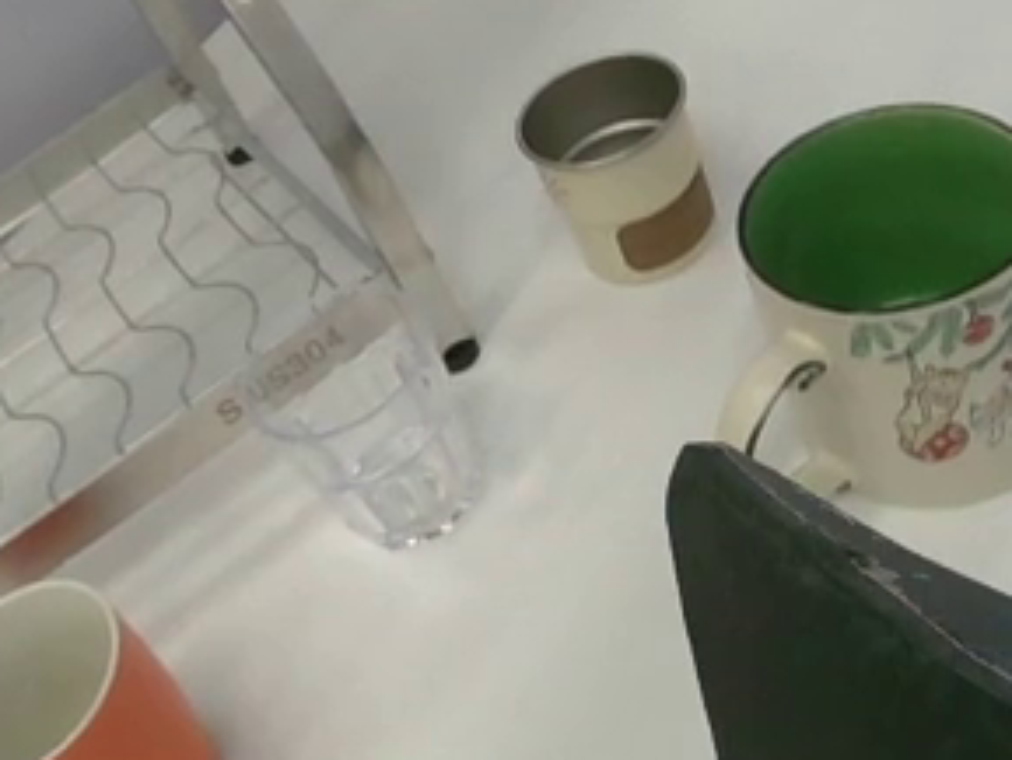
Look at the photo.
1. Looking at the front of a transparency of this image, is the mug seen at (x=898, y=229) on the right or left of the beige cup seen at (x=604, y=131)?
right
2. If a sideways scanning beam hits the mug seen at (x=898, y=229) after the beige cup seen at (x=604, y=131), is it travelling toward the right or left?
right
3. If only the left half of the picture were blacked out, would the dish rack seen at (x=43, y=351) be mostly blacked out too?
yes
